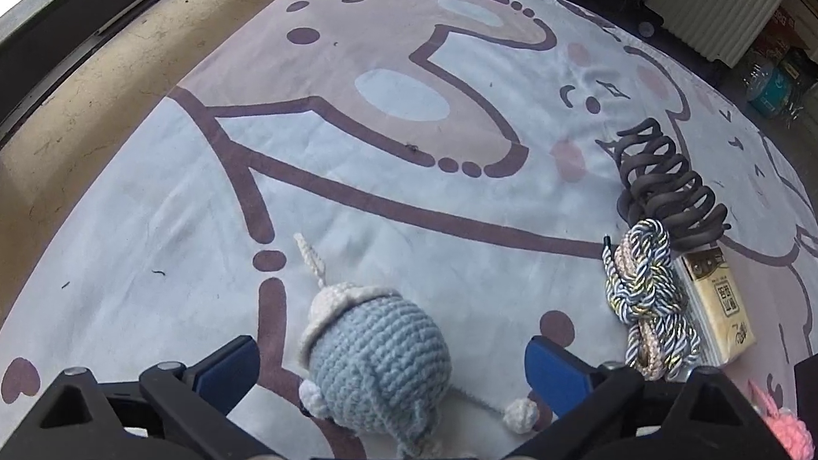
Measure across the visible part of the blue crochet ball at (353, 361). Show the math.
True size ≈ 5.4 cm
Endpoints: (321, 418), (396, 289)
Apparent size = √((396 − 321)² + (418 − 289)²) = 149 px
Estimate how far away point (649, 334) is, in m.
0.188
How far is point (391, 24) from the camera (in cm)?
32.5
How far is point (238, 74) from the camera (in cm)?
26.4
